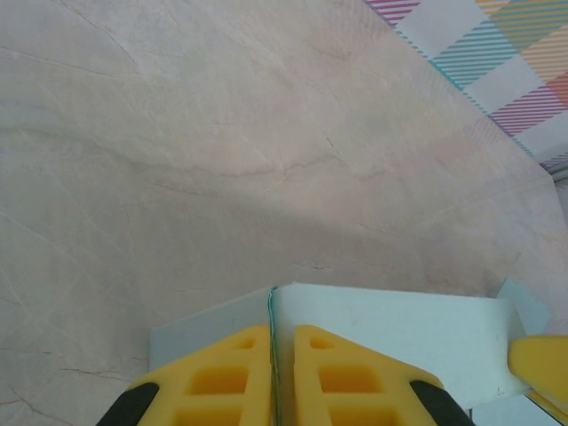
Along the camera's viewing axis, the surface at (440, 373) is 5.0in out.
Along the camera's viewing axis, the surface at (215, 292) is 7.6in out.
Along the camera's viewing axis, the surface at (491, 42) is 19.9in out.
